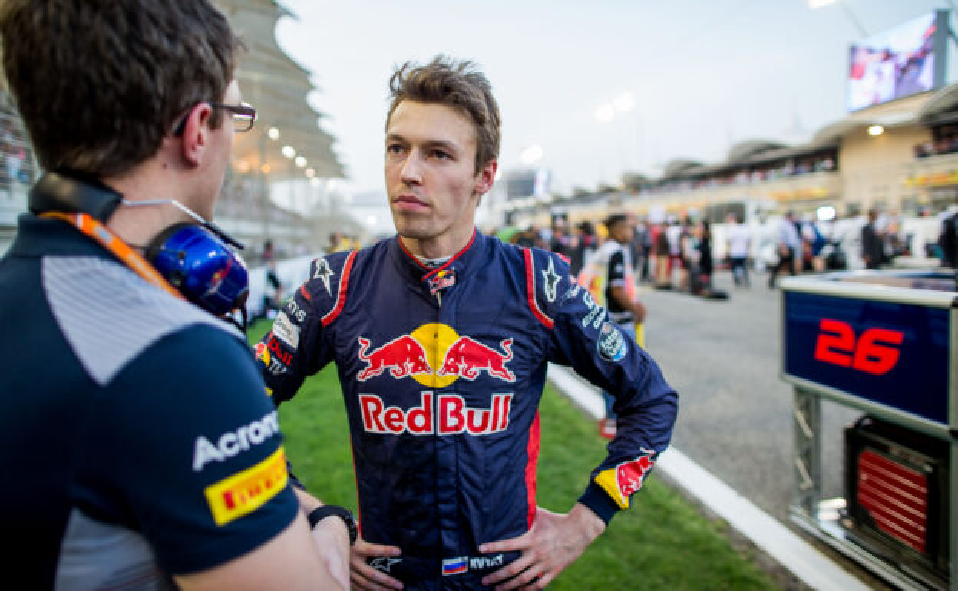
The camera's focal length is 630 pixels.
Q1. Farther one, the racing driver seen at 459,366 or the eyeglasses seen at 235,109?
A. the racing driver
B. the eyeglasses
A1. A. the racing driver

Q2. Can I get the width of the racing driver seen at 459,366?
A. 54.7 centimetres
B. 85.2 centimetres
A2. A. 54.7 centimetres

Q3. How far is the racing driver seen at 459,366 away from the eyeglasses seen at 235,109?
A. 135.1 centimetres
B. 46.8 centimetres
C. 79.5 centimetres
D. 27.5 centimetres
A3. B. 46.8 centimetres

